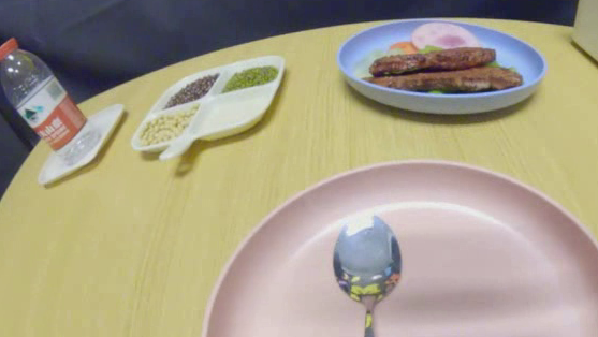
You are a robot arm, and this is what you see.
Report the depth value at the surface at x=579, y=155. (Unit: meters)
0.21 meters.

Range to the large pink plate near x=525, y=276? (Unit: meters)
0.14 meters.

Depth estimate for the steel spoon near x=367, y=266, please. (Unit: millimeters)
167 millimeters.

